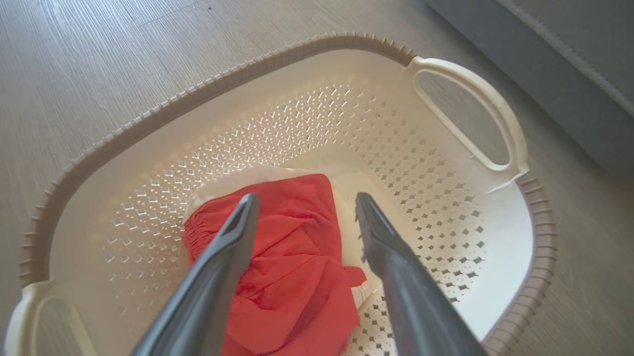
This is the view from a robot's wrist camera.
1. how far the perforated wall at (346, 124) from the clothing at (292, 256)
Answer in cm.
~14.9cm
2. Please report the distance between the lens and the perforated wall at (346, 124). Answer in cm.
Depth: 26.5cm.
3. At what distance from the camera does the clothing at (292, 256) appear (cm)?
23.4cm or so.
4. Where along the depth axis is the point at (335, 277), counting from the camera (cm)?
Roughly 22.4cm.
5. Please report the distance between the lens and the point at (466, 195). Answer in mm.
Maybe 198mm.
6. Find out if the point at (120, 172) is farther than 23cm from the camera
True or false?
False.
